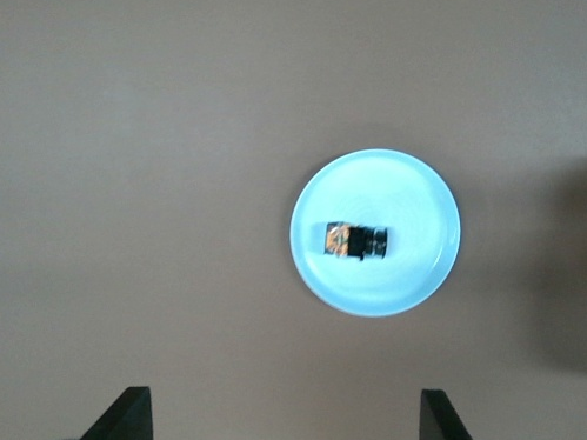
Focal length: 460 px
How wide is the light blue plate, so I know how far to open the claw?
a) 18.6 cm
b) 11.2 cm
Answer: a) 18.6 cm
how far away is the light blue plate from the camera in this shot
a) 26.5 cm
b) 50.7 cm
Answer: b) 50.7 cm
